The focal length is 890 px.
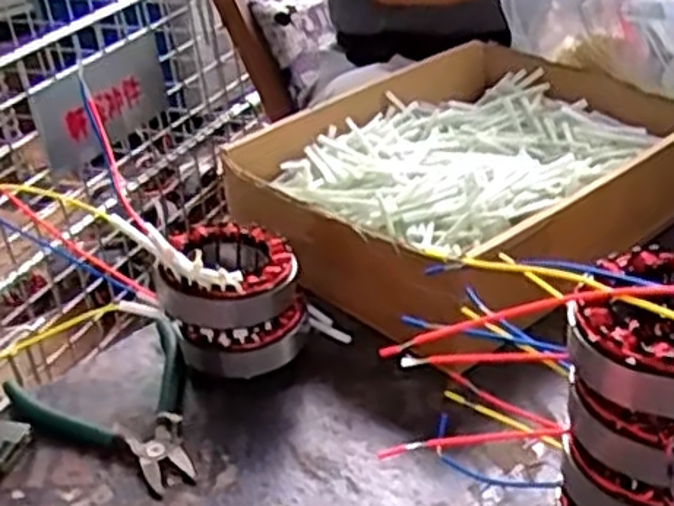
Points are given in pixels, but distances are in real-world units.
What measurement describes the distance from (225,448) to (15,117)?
73.4cm

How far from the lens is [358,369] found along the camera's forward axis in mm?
581

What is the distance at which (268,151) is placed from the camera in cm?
70.7

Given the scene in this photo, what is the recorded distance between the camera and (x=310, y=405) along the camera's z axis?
0.562 meters

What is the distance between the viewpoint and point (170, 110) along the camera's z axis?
1.503m

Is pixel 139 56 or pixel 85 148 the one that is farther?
pixel 139 56

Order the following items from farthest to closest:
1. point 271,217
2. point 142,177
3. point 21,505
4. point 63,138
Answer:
point 142,177
point 63,138
point 271,217
point 21,505

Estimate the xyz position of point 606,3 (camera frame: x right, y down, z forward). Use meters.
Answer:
(0.232, -0.215, 0.770)

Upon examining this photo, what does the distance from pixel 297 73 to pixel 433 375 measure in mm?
800

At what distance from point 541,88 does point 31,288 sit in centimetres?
74.3

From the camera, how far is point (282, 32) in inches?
50.35

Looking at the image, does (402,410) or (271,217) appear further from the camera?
(271,217)

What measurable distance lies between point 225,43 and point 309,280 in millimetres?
872

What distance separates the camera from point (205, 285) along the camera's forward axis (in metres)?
0.536

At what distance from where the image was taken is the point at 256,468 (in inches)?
20.45

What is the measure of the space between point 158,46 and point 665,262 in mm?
1135

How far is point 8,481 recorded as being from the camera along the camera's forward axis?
52.3 cm

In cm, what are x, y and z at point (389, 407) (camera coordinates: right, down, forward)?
(3.3, 9.7, 55.4)

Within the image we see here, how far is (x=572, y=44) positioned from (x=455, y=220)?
0.985 ft

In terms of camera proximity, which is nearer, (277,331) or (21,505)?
(21,505)

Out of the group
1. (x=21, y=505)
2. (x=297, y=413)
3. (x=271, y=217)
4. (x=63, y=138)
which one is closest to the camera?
(x=21, y=505)

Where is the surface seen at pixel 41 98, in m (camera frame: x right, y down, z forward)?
(-0.360, -0.188, 1.099)

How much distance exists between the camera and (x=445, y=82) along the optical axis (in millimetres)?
806
